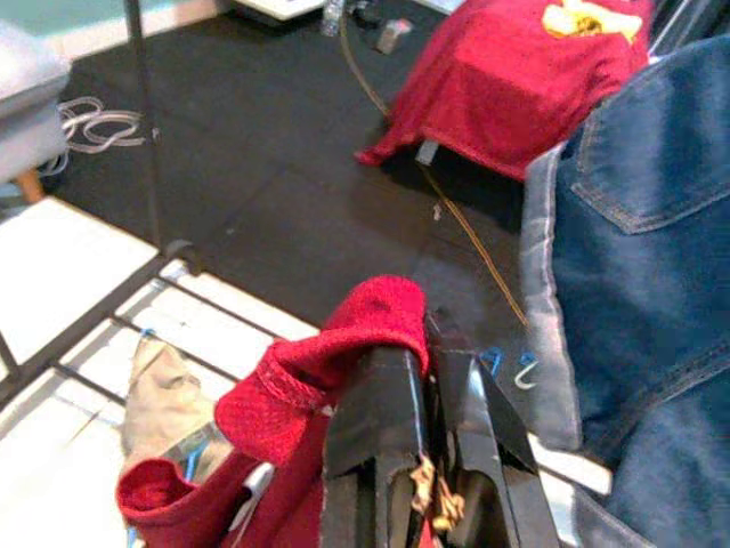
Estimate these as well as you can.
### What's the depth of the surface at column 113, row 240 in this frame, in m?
about 0.998 m

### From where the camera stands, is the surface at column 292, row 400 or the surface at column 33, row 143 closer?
the surface at column 292, row 400

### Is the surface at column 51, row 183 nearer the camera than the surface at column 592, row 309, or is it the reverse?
the surface at column 592, row 309

